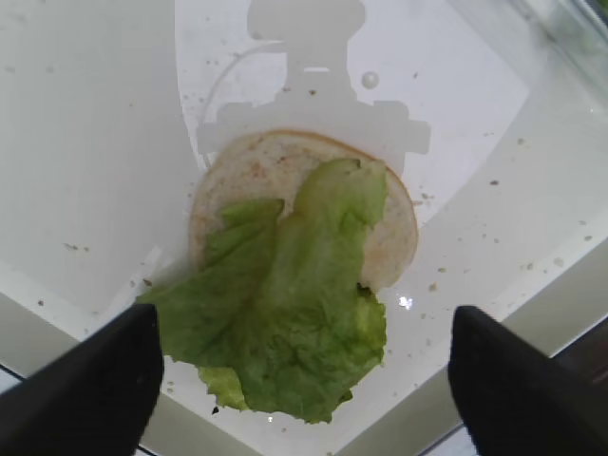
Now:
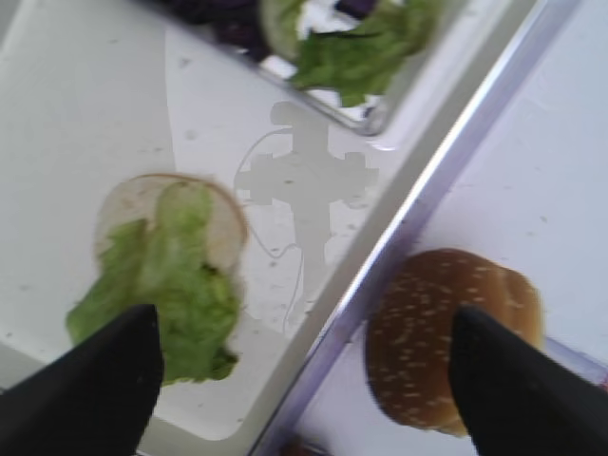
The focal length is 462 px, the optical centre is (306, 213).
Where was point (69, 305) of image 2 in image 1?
[138, 283]
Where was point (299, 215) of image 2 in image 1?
[493, 231]
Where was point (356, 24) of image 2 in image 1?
out of view
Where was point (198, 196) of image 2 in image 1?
[372, 184]
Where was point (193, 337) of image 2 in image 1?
[318, 375]
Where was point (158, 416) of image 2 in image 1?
[226, 435]
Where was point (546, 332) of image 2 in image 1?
out of view
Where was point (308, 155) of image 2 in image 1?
[538, 150]
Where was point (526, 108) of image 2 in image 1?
out of view
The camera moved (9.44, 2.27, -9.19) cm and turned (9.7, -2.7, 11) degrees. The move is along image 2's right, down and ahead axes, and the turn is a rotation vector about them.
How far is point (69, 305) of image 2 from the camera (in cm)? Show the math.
Match in image 1: (138, 283)
Lens distortion: small
Without the rotation = (138, 283) rotated by (-9.7, 2.7, -11) degrees = (179, 394)
Parallax in x = 179 - 69 = 110 px
Pixels from centre = 179 - 306 = -127 px
Depth = (focal length * move right - pixels from centre * move ahead) / parallax = (462 * 9.44 - (-127) * (-9.19)) / 110 = (4361.28 - 1167.13) / 110 = 3194.15 / 110 = 29.0 cm
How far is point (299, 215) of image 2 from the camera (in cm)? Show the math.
Match in image 1: (493, 231)
Lens distortion: small
Without the rotation = (493, 231) rotated by (-9.7, 2.7, -11) degrees = (529, 271)
Parallax in x = 529 - 299 = 230 px
Pixels from centre = 529 - 306 = 223 px
Depth = (focal length * move right - pixels from centre * move ahead) / parallax = (462 * 9.44 - 223 * (-9.19)) / 230 = (4361.28 - (-2049.37)) / 230 = 6410.65 / 230 = 27.9 cm
